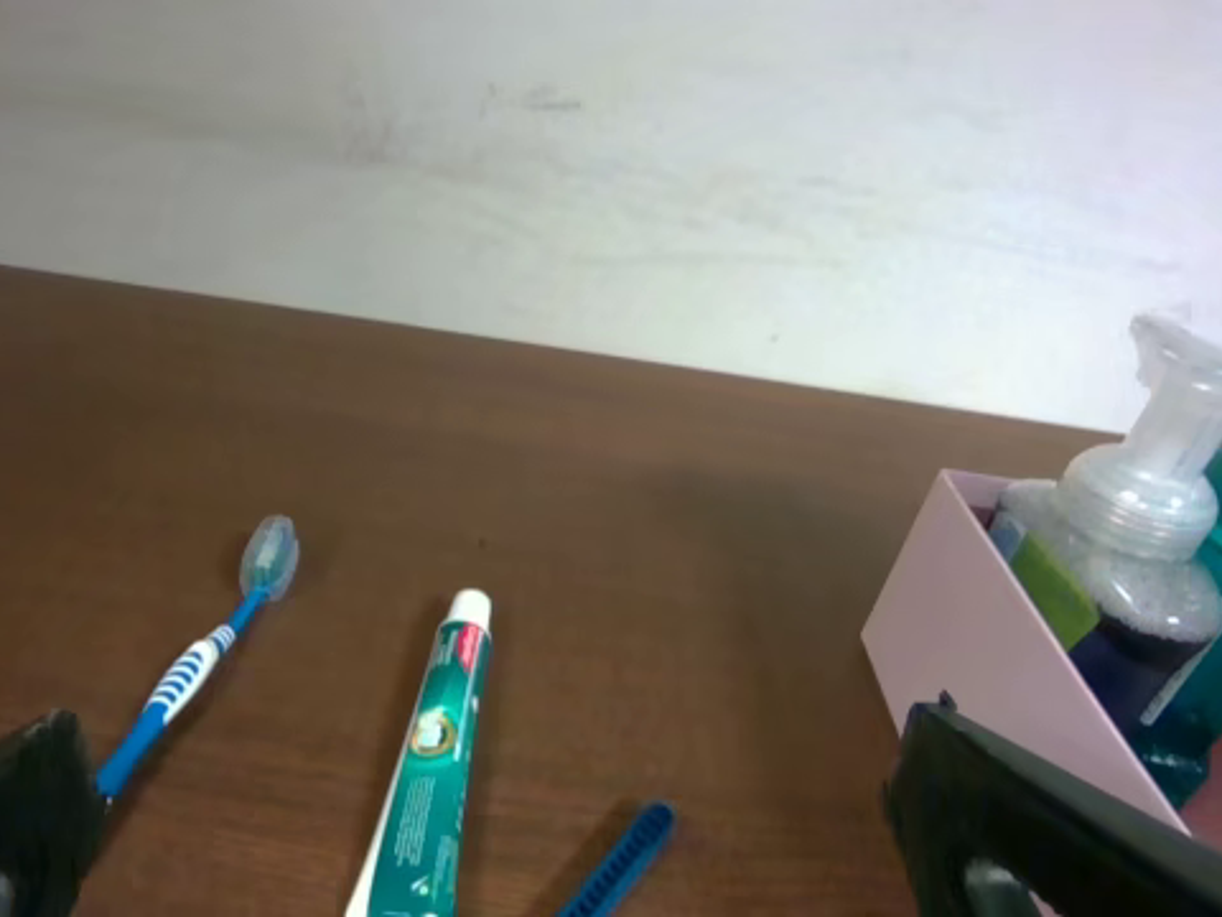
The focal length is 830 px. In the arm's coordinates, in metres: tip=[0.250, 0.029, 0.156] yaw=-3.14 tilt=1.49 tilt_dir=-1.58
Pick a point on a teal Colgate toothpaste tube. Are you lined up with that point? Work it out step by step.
Teal Colgate toothpaste tube: at (411, 864)
Going straight down, the gripper lands: below the picture
Error right in the picture ≈ -0.008 m
Error up in the picture ≈ 0.084 m
Picture right, in the arm's axes = (cos(yaw), sin(yaw)) = (cos(-3.14), sin(-3.14)) = (-1.000, -0.002)
Picture up, in the arm's axes = (-sin(yaw), cos(yaw)) = (0.002, -1.000)
Move = error right × picture right + error up × picture up = -0.008 × (-1.000, -0.002) + 0.084 × (0.002, -1.000) = (0.008, -0.084) m
Target = tip + move = (0.250, 0.029) + (0.008, -0.084) = (0.258, -0.055) m
Distance to move = √(0.008² + (-0.084)²) = 0.084 m
Lined up (within 0.02 m)? 0.084 ≥ 0.02, so no
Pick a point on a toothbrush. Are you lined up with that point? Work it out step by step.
Toothbrush: at (276, 548)
Going straight down, the gripper lands: below the picture
Error right in the picture ≈ -0.079 m
Error up in the picture ≈ 0.218 m
Picture right, in the arm's axes = (cos(yaw), sin(yaw)) = (cos(-3.14), sin(-3.14)) = (-1.000, -0.002)
Picture up, in the arm's axes = (-sin(yaw), cos(yaw)) = (0.002, -1.000)
Move = error right × picture right + error up × picture up = -0.079 × (-1.000, -0.002) + 0.218 × (0.002, -1.000) = (0.079, -0.218) m
Target = tip + move = (0.250, 0.029) + (0.079, -0.218) = (0.329, -0.189) m
Distance to move = √(0.079² + (-0.218)²) = 0.232 m
Lined up (within 0.02 m)? 0.232 ≥ 0.02, so no
